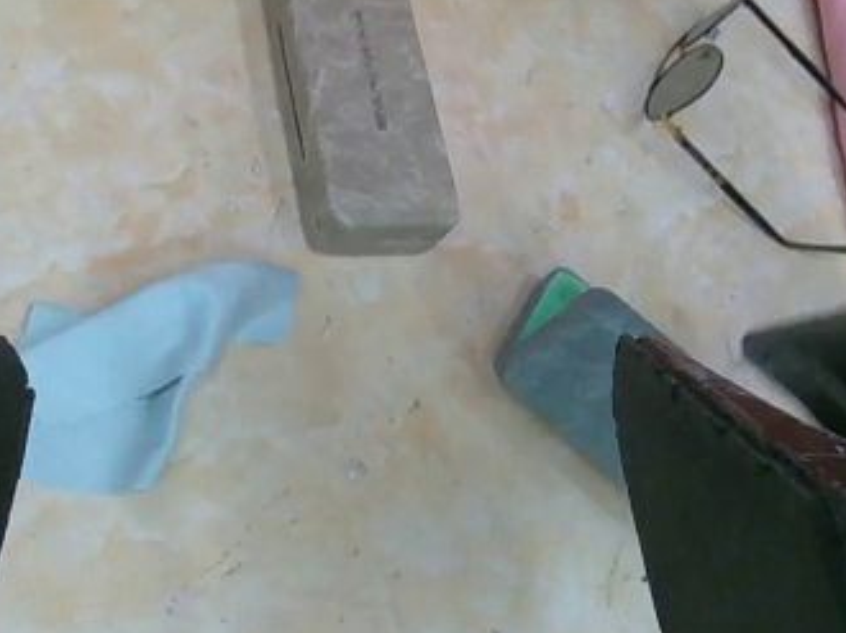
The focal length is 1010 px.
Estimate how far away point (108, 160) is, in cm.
44.5
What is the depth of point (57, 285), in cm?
41.2
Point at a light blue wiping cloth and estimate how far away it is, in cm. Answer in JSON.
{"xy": [111, 372], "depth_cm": 39.5}
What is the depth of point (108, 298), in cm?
41.7
